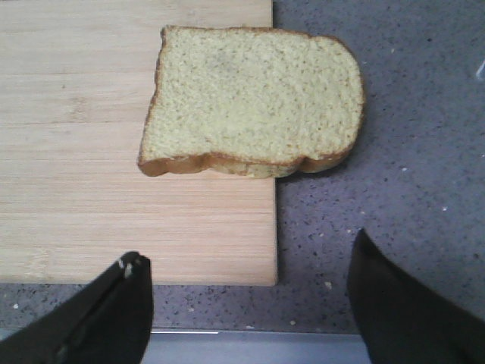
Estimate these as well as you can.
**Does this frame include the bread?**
yep

